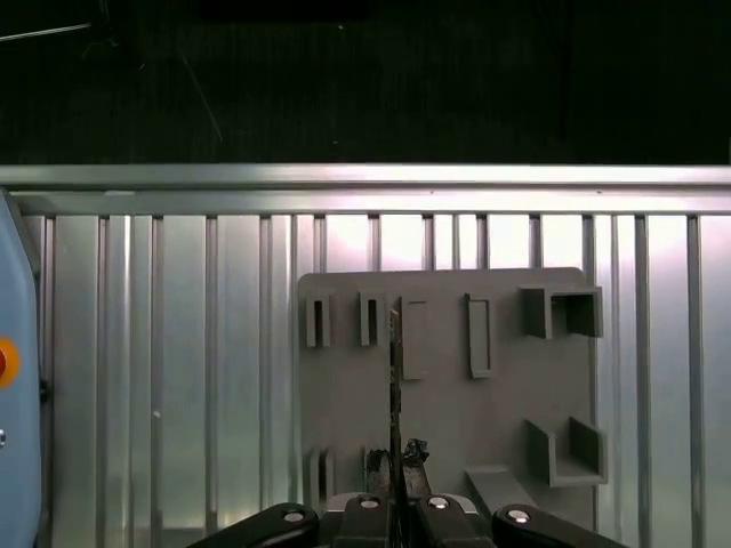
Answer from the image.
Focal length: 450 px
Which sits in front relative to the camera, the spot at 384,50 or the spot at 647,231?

spot at 647,231

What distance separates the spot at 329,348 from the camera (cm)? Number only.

32.1

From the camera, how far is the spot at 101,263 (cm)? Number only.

32.8

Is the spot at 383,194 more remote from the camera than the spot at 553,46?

No.

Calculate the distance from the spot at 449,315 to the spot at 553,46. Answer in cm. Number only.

103.9

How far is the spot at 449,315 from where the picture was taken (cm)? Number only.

32.2

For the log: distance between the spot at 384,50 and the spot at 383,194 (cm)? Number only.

92.5

